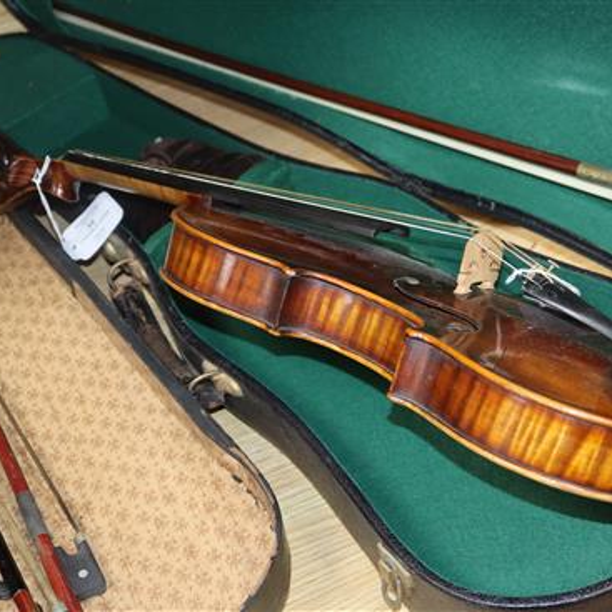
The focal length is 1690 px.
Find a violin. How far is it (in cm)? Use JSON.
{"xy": [434, 332], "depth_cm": 99.4}
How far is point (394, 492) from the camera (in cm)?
112.7
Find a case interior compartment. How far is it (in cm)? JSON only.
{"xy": [336, 389], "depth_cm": 118.6}
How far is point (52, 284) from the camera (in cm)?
122.1
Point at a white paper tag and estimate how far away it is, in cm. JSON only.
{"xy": [92, 227], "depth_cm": 122.4}
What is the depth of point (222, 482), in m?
1.10
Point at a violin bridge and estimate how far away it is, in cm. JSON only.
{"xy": [479, 262], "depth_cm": 108.6}
